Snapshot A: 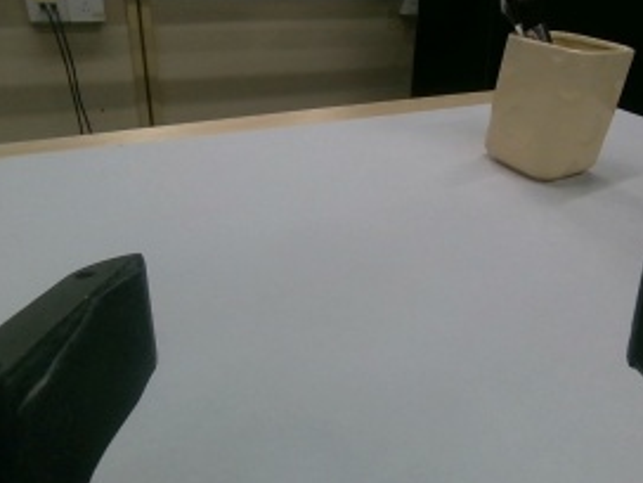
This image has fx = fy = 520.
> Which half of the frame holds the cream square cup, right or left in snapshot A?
right
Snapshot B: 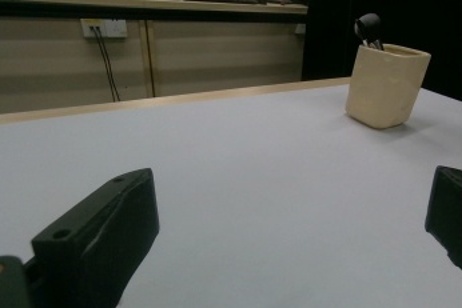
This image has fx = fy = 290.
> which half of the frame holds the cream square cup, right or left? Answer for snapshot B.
right
